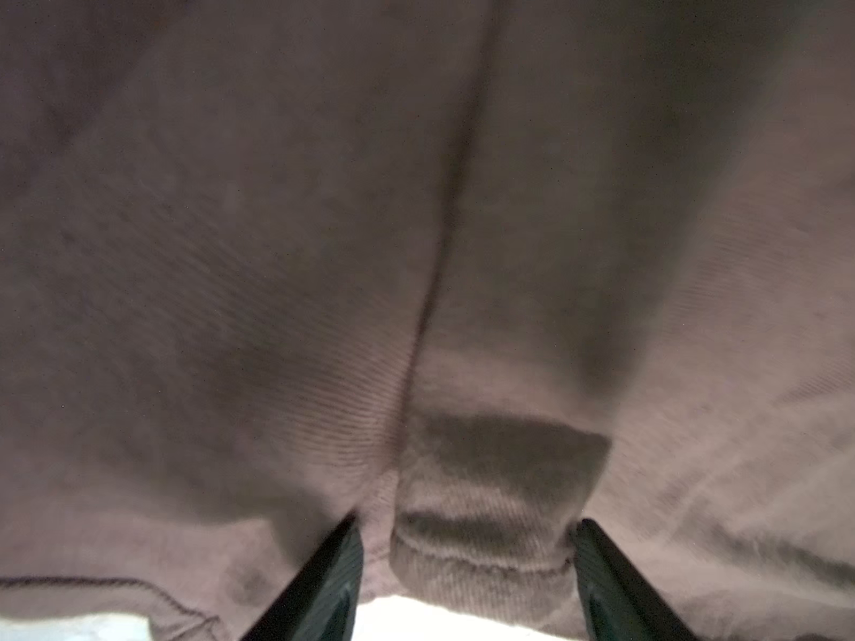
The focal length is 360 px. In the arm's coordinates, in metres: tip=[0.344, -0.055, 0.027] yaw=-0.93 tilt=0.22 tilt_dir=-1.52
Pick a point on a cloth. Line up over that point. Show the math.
Cloth: at (476, 272)
Spot straight below the gripper: (461, 523)
Offset right in the image ≈ 0.007 m
Offset up in the image ≈ 0.061 m
Image right, in the arm's axes = (cos(yaw), sin(yaw)) = (cos(-0.93), sin(-0.93)) = (0.598, -0.802)
Image up, in the arm's axes = (-sin(yaw), cos(yaw)) = (0.802, 0.598)
Move = offset right · image right + offset up · image up = 0.007 · (0.598, -0.802) + 0.061 · (0.802, 0.598) = (0.053, 0.031) m
New position = tip + move = (0.344, -0.055) + (0.053, 0.031) = (0.397, -0.024) m
Length of the move = √(0.053² + 0.031²) = 0.061 m
Already lined up (within 0.02 m)? 0.061 ≥ 0.02, so no
